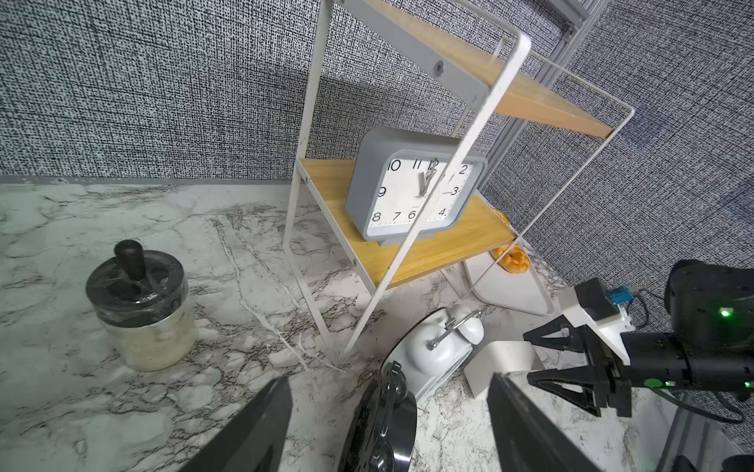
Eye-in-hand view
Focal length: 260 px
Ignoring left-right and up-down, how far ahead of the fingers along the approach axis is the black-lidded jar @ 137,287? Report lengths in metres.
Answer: About 0.111 metres.
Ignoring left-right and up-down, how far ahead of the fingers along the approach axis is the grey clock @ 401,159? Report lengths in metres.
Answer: About 0.172 metres.
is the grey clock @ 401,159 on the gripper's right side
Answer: Yes.
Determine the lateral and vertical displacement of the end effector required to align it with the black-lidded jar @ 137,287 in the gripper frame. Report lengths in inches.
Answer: Left: 7.9 inches / down: 1.6 inches.
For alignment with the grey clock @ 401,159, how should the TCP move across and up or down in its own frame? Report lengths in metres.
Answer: Right: 0.014 metres / up: 0.043 metres.
